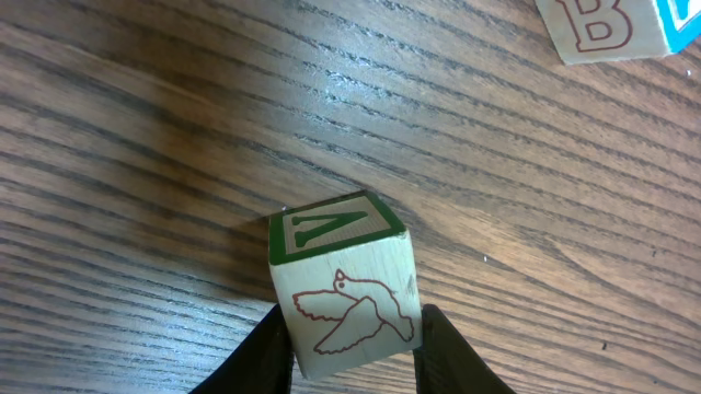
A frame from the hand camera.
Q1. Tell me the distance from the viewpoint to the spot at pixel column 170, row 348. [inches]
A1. roughly 4.0 in

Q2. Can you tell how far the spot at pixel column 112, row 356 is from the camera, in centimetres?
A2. roughly 9.7 cm

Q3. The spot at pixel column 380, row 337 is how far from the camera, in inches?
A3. roughly 3.2 in

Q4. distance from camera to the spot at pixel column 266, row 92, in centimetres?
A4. roughly 8.9 cm

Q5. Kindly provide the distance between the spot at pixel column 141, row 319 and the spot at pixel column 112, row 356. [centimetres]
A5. roughly 1.4 cm

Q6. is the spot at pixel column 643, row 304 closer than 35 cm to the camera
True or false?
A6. true

